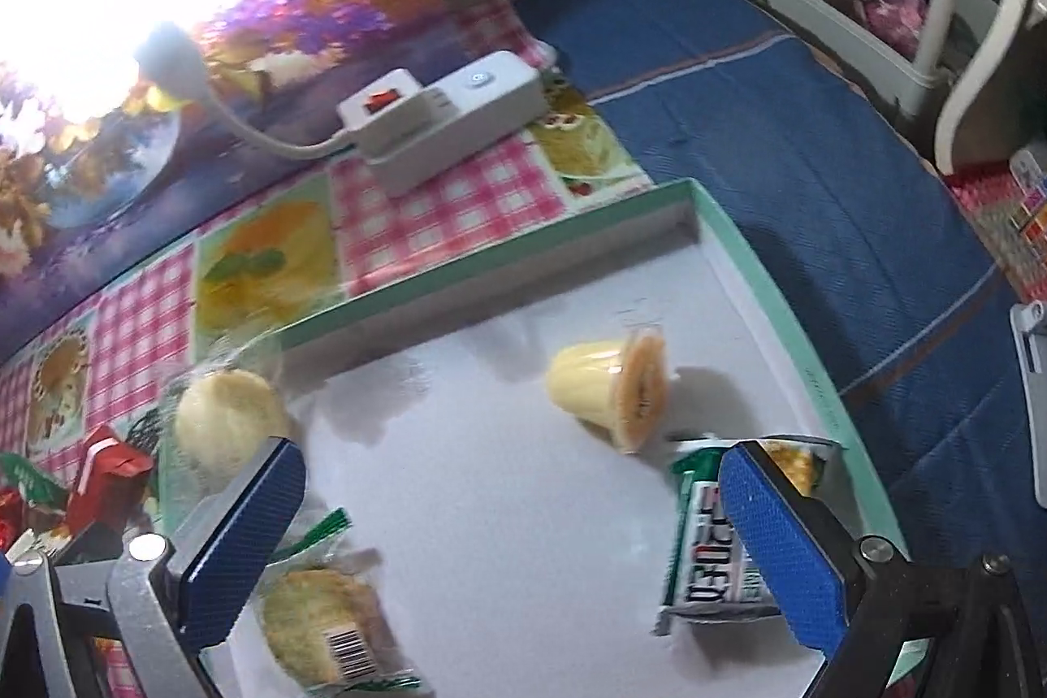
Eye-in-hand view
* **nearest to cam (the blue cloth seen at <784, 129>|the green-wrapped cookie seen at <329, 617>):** The green-wrapped cookie
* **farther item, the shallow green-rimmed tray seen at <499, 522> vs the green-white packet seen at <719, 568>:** The shallow green-rimmed tray
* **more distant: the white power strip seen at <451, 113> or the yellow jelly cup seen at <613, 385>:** The white power strip
